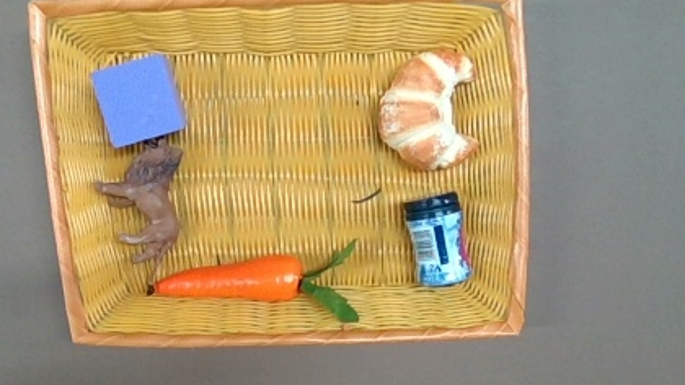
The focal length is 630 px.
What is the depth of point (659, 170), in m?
0.575
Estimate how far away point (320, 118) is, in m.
0.567
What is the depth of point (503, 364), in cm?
60.4
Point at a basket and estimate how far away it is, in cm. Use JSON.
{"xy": [284, 74], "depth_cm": 56.0}
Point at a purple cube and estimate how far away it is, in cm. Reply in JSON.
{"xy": [139, 98], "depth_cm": 49.5}
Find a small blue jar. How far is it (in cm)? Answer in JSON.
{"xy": [433, 217], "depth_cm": 54.3}
